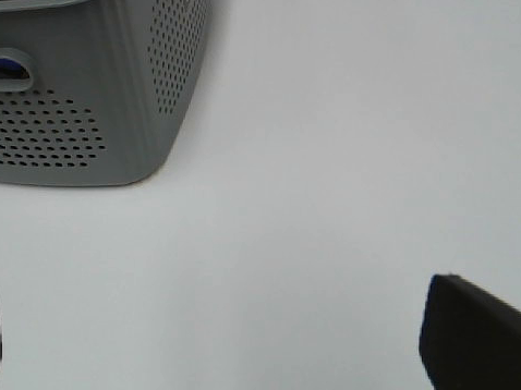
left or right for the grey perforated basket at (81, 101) left
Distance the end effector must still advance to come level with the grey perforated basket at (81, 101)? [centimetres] 27.5
